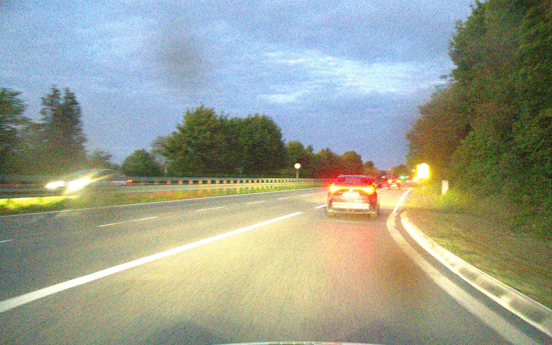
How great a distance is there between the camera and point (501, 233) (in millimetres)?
12631

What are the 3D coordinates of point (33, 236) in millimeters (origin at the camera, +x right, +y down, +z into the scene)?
(-5363, 1378, 10064)

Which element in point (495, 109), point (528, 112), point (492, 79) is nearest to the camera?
point (528, 112)

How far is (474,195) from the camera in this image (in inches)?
1034

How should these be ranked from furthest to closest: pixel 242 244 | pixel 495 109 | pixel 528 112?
1. pixel 495 109
2. pixel 528 112
3. pixel 242 244

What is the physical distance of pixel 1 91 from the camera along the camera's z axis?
48728 mm

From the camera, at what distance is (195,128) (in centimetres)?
6855

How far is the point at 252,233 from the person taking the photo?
38.6 feet

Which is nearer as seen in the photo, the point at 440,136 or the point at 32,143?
the point at 440,136

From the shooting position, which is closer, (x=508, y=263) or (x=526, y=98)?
(x=508, y=263)

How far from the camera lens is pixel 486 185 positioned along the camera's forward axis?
24.7 meters

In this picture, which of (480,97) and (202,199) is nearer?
(480,97)

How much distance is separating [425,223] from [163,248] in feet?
27.4

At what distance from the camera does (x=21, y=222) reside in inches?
486

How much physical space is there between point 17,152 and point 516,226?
50.3m

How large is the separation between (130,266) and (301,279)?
2714mm

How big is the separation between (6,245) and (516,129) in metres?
17.7

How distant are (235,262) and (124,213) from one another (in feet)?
29.2

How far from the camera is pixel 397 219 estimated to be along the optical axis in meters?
16.7

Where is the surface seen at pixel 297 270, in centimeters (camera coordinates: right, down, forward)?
(28, 153, 740)

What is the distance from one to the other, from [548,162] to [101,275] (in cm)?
1488

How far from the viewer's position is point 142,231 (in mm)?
11412

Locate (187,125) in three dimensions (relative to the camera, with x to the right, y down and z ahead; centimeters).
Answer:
(-1429, -644, 7166)
